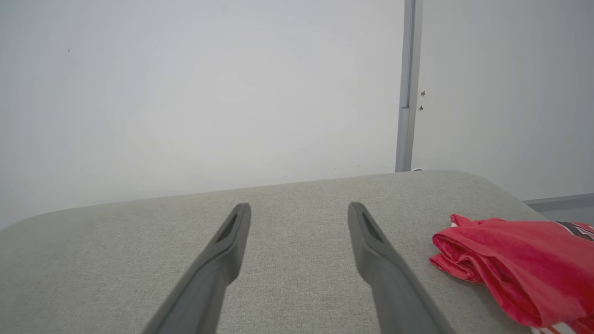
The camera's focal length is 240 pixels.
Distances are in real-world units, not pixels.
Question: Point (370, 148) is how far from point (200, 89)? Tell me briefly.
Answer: 18.2 in

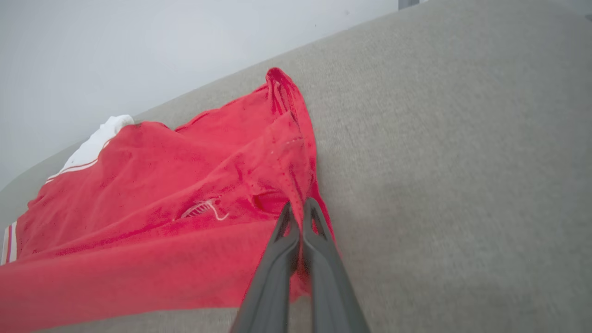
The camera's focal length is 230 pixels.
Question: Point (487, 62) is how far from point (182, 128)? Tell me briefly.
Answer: 13.0 in

